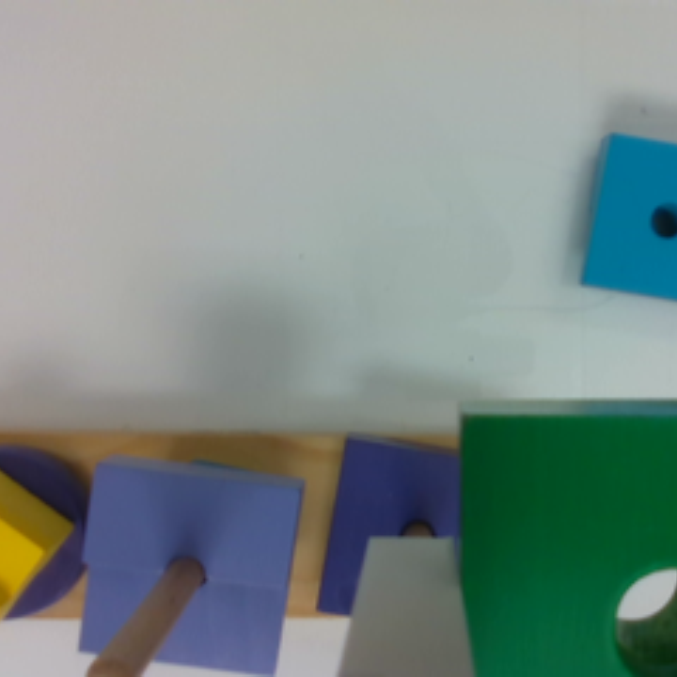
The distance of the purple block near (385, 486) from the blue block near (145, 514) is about 10.3 cm.
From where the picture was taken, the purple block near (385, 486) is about 38.3 cm away.
